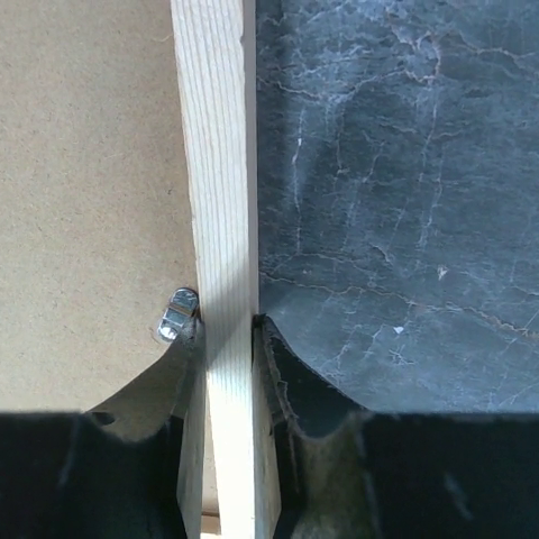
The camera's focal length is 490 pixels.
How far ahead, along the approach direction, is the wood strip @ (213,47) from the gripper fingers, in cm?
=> 2.9 cm
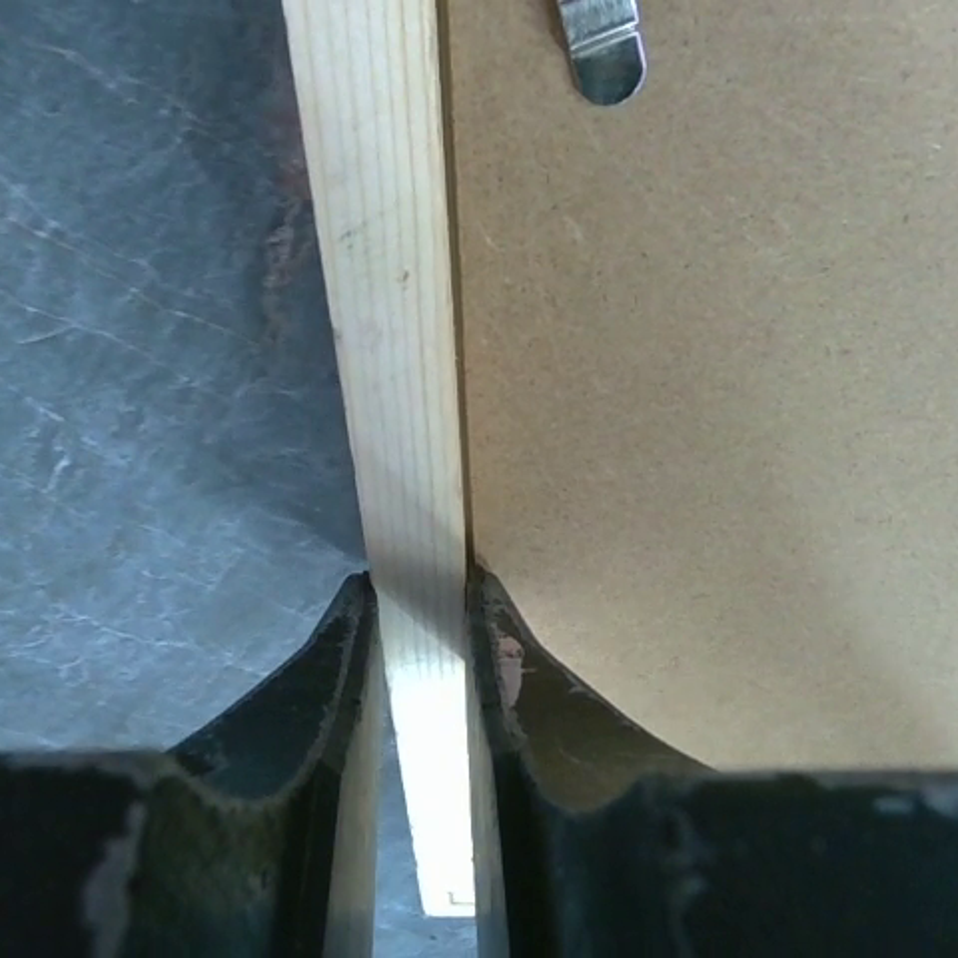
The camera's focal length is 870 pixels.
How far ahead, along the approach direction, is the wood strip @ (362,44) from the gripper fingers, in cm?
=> 1.5 cm
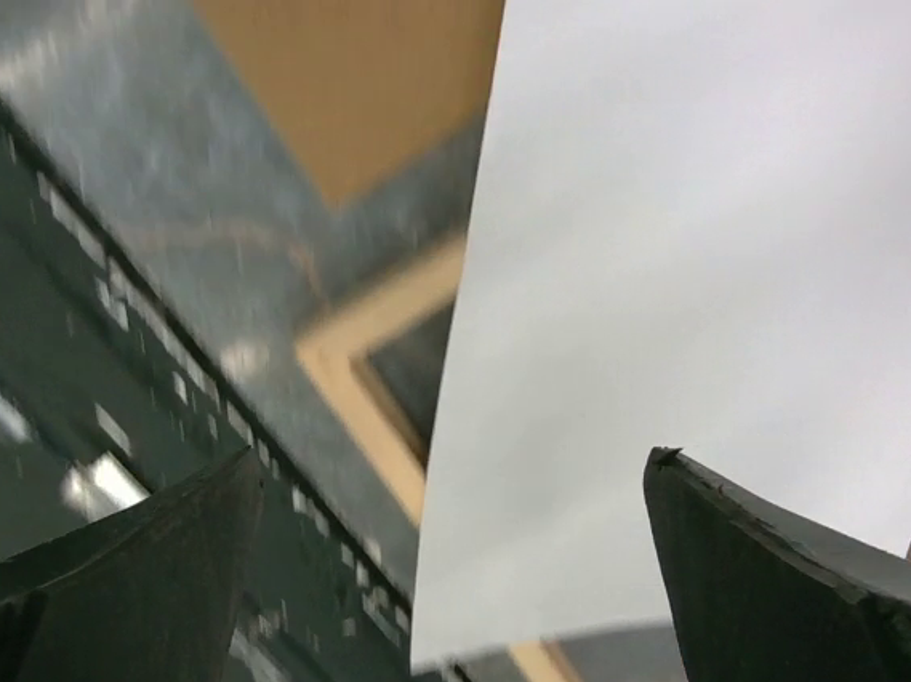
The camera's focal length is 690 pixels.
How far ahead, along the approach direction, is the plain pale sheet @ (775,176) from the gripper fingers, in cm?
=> 17.4 cm
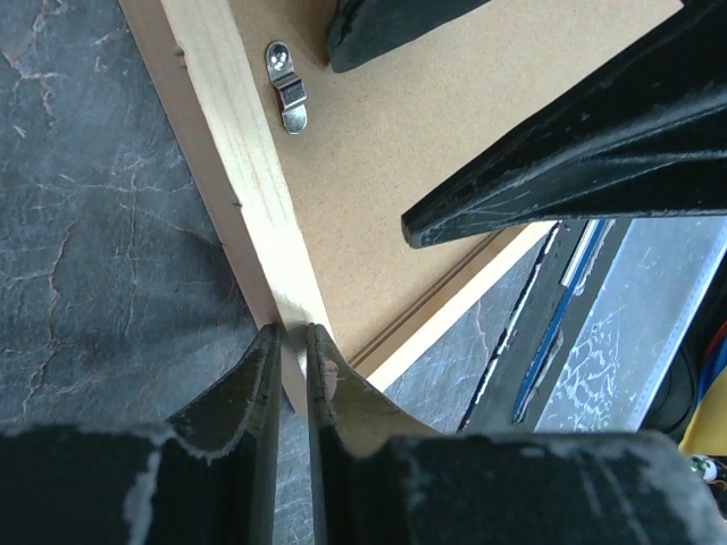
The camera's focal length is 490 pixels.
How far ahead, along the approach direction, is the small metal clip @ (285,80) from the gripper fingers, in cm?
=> 3.8 cm
